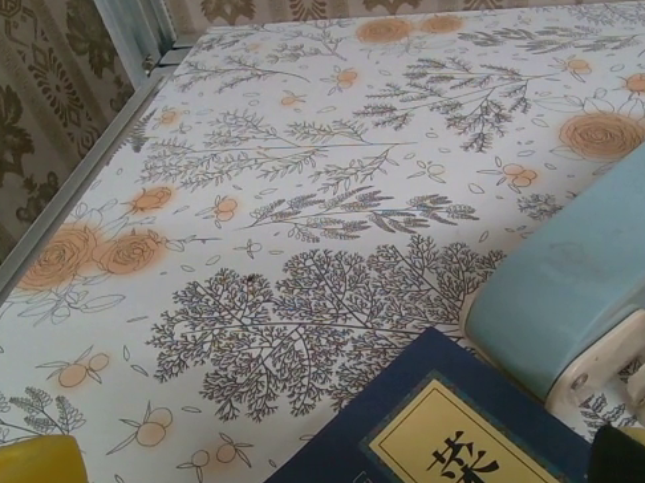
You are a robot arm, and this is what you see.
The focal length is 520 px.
Q: Compute the lateral displacement of the navy book from the center of the fingertips. Give it in centimetres. Use signs: + is right.
A: 3.1
Q: Depth to the navy book, please. Give it in centimetres.
A: 14.7
Q: In the wrist image, what vertical offset does the navy book have from the end effector's pointing axis, in centimetres? Count down as positive.
A: 4.6
